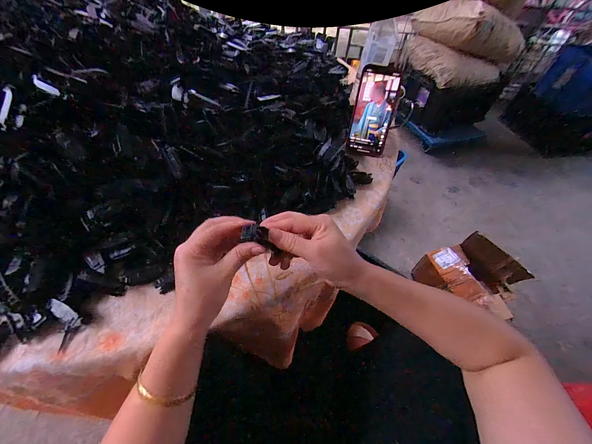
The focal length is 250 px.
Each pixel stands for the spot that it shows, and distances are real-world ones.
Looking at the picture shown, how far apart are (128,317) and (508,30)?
5.186 ft

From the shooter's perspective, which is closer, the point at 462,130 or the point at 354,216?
the point at 354,216

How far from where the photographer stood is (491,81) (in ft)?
3.999

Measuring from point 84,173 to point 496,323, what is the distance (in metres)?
0.518

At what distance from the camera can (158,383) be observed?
0.764 feet

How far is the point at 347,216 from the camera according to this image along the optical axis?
1.364 ft

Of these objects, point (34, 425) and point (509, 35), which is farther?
point (509, 35)

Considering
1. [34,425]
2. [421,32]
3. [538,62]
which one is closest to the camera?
[34,425]

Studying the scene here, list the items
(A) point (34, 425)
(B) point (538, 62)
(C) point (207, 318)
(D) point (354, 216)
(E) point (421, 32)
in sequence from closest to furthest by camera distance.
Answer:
(C) point (207, 318) < (D) point (354, 216) < (A) point (34, 425) < (E) point (421, 32) < (B) point (538, 62)

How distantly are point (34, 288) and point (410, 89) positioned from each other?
1673mm

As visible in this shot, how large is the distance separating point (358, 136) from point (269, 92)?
0.189 m

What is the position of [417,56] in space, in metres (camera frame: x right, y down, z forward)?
(0.635, -0.864, 1.315)

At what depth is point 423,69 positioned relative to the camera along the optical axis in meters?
1.303

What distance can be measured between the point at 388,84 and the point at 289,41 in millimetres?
441

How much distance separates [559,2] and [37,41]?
6.903 feet

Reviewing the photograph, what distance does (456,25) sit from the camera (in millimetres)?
1100

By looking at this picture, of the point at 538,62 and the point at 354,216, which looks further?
the point at 538,62

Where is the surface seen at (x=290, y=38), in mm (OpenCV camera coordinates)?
(-17, -553, 760)

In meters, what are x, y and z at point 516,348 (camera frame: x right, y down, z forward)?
(0.246, 0.141, 0.279)

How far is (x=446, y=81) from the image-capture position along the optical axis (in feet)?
3.971

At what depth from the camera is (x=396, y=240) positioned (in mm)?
1271

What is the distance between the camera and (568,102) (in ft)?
3.340

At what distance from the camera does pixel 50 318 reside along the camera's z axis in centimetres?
27.7
